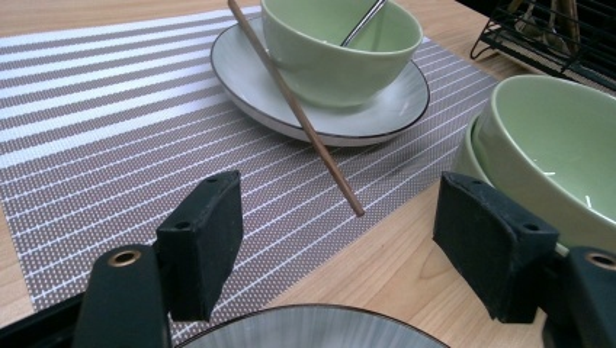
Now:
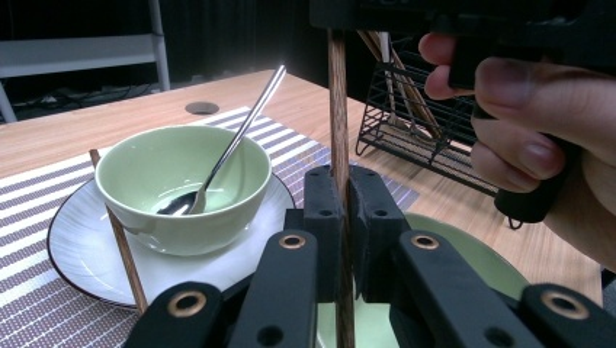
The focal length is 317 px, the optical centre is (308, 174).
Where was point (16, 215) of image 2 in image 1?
[170, 52]
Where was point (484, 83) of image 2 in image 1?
out of view
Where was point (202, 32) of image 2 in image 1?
out of view
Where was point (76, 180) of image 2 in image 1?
[211, 33]
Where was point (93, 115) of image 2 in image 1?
out of view
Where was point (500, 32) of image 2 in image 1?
moved
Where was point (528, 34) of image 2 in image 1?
moved
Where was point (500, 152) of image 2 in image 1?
out of view
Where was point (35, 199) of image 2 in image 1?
[181, 42]
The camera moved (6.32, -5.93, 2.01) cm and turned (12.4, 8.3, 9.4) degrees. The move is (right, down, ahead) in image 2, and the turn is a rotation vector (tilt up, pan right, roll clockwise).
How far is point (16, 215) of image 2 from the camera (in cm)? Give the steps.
In image 1: (170, 52)
Lens distortion: small
Corrected for the turn = (170, 52) rotated by (-12.4, -8.3, -9.4) degrees = (107, 147)
Parallax in x = 107 - 16 = 91 px
Pixels from centre = 107 - 308 = -201 px
Depth = (focal length · move right - pixels from centre · move ahead) / parallax = (317 · 6.32 - (-201) · 2.01) / 91 = (2003.44 - (-404.01)) / 91 = 2407.45 / 91 = 26.5 cm
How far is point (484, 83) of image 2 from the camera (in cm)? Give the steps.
In image 1: out of view, so can't triangulate
Depth by eye ≈ 10.7 cm
